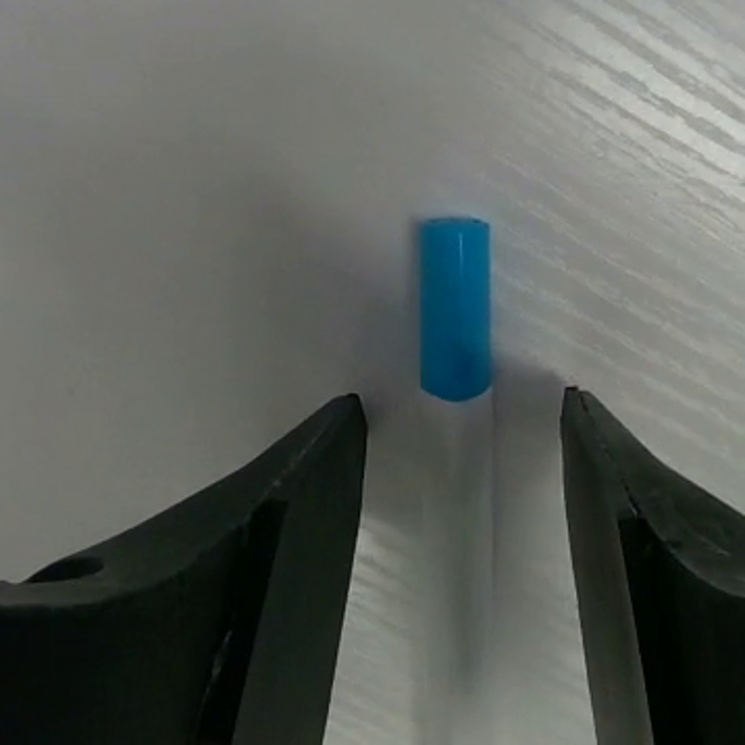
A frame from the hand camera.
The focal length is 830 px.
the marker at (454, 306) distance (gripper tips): 1.9 cm
